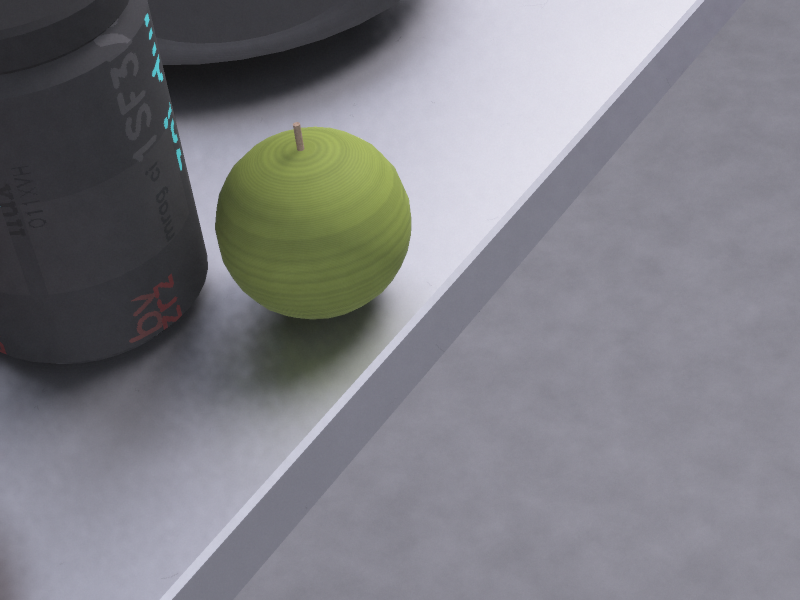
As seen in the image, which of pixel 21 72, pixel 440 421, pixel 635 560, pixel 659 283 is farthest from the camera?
pixel 659 283

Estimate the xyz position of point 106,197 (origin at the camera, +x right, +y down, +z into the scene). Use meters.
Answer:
(-0.096, -0.034, 0.505)

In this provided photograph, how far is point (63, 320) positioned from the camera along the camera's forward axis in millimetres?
528

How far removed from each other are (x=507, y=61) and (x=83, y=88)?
245 millimetres

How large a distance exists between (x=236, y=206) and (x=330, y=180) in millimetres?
34

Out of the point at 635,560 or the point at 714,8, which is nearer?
the point at 714,8

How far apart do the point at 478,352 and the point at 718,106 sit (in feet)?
2.02

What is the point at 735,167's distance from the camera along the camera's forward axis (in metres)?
2.13

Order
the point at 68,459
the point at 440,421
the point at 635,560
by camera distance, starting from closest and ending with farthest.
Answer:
the point at 68,459 → the point at 635,560 → the point at 440,421

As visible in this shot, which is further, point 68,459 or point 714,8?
point 714,8

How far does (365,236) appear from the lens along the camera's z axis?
0.52 m

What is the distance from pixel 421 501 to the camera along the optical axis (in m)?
1.72

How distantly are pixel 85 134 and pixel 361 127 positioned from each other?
0.18 meters

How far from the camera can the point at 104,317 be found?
1.743 ft

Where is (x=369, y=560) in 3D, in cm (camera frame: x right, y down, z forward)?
(-3.3, 28.1, 166.1)

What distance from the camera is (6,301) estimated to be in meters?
0.53

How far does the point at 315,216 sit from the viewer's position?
0.51m

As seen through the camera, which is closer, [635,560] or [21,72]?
[21,72]

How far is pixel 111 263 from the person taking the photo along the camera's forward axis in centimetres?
52.0

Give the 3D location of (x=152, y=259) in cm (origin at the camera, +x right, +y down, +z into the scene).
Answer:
(-8.5, -1.4, 53.1)

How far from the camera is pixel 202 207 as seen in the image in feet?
2.01

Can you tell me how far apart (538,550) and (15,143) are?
1238 mm

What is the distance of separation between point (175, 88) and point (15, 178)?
204 mm
